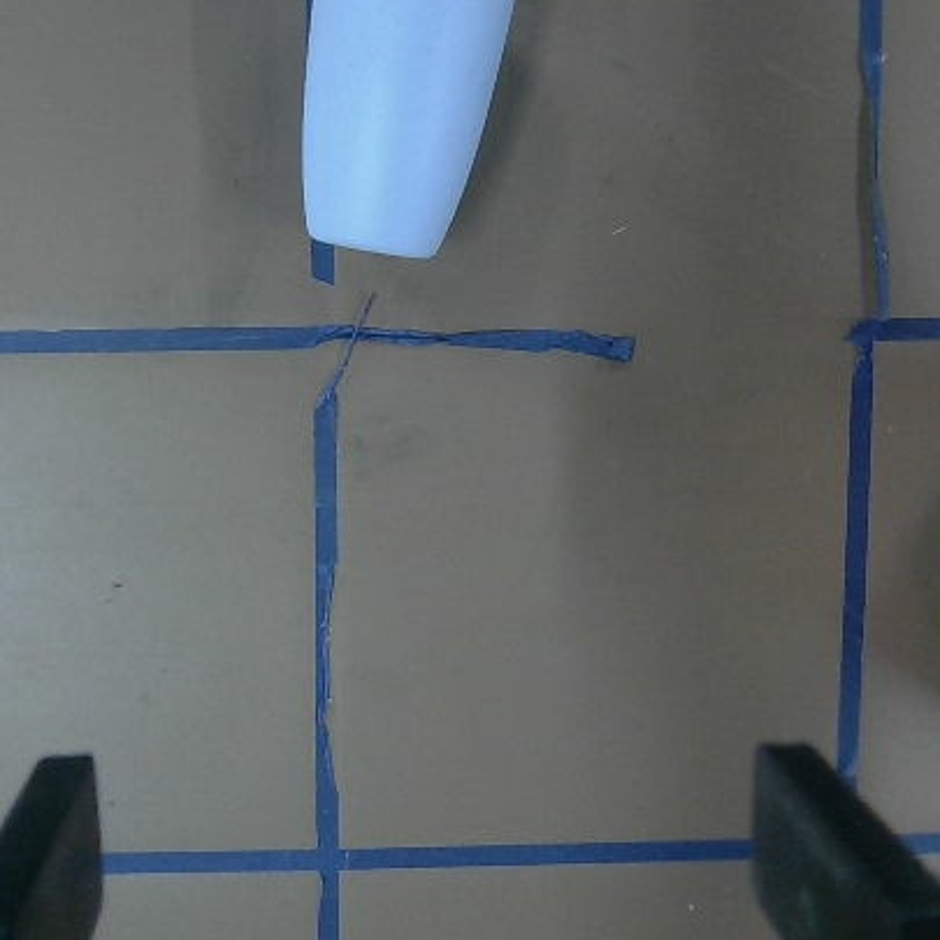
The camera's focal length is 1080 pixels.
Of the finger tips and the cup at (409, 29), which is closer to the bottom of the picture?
the finger tips
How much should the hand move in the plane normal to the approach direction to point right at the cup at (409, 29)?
right 1.2 cm, up 16.3 cm
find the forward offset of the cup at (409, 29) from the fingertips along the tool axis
roughly 25.2 cm
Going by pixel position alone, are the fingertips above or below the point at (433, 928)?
above
